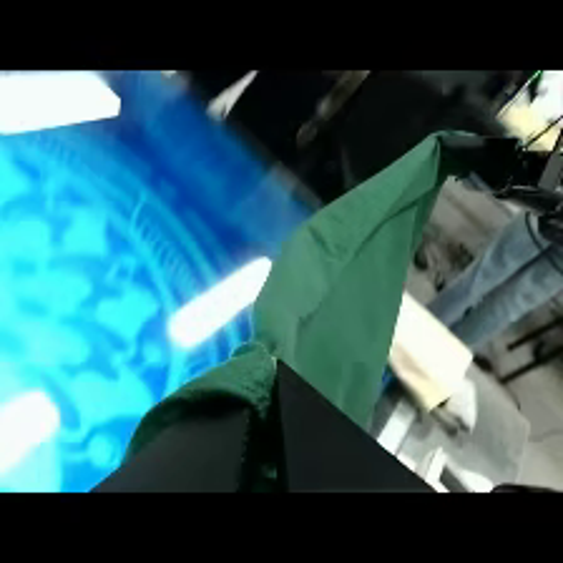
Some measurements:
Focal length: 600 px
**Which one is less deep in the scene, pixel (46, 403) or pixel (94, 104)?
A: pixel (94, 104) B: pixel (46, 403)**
B

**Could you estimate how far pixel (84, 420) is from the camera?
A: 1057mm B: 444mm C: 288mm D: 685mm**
D

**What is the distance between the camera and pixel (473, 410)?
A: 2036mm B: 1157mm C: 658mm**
B

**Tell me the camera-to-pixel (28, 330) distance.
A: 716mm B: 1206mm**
A

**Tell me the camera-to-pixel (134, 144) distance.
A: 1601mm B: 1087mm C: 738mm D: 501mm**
B

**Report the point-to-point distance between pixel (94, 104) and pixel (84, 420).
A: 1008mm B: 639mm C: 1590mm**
B

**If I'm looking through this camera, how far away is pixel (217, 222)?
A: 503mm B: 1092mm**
B

